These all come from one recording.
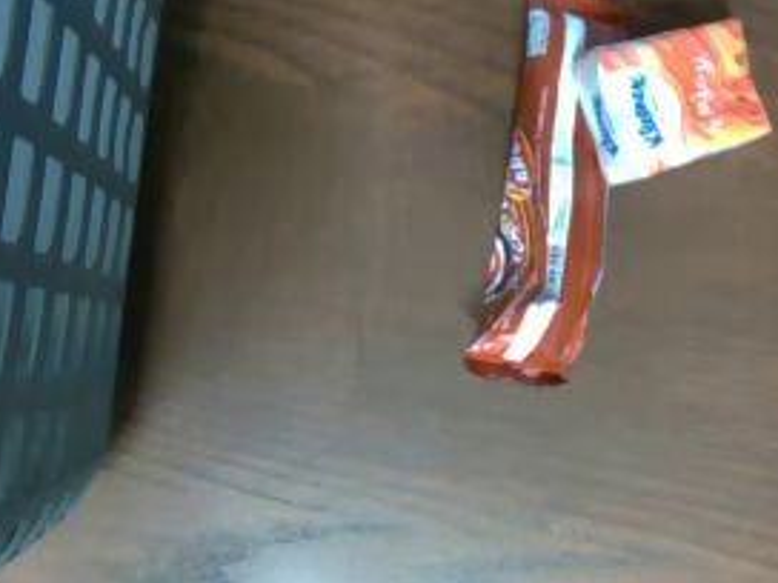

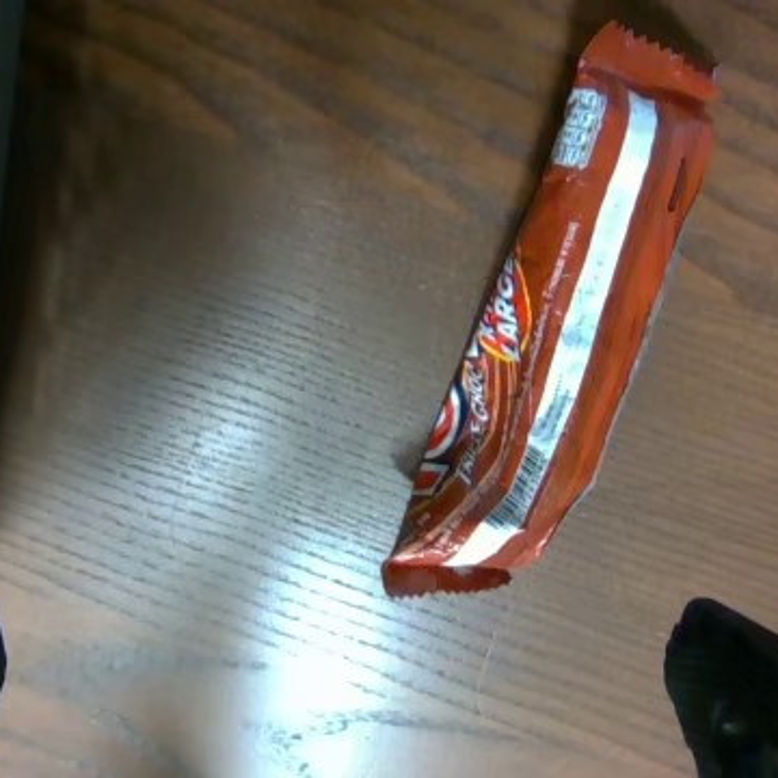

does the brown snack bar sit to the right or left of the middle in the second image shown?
right
